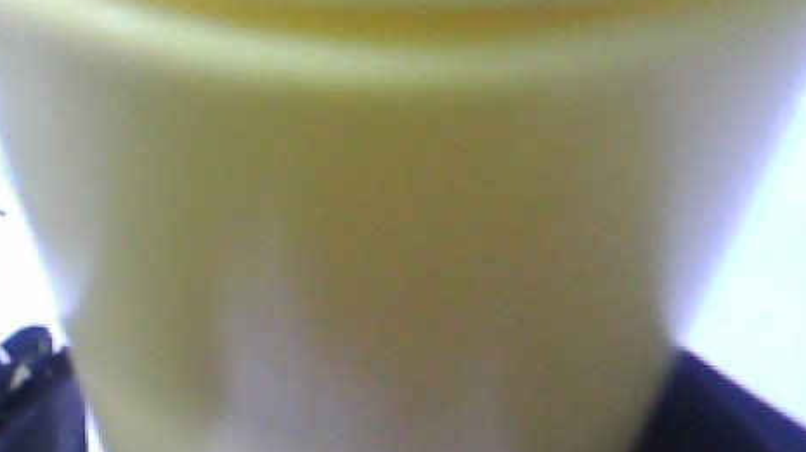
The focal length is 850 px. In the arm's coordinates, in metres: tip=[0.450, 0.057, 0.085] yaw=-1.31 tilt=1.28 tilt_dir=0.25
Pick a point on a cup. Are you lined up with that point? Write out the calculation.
Cup: at (390, 63)
Where the gripper would land if lowered vertically: (332, 380)
Offset right in the image: about 0.006 m
Offset up in the image: about -0.004 m
Image right, in the arm's axes = (cos(yaw), sin(yaw)) = (cos(-1.31), sin(-1.31)) = (0.258, -0.966)
Image up, in the arm's axes = (-sin(yaw), cos(yaw)) = (0.966, 0.258)
Move = offset right * image right + offset up * image up = 0.006 * (0.258, -0.966) + (-0.004) * (0.966, 0.258) = (-0.002, -0.007) m
New position = tip + move = (0.450, 0.057) + (-0.002, -0.007) = (0.448, 0.050) m
Length of the move = sqrt((-0.002)^2 + (-0.007)^2) = 0.007 m
Lined up (within 0.02 m)? 0.007 < 0.02, so yes
